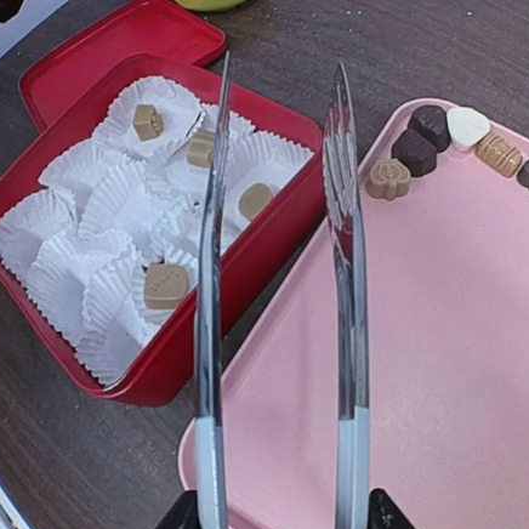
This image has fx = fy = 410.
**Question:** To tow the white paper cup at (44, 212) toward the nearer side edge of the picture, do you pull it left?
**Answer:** yes

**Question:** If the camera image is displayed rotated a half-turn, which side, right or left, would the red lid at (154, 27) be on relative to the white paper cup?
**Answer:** left

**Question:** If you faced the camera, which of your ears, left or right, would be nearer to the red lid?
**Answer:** right

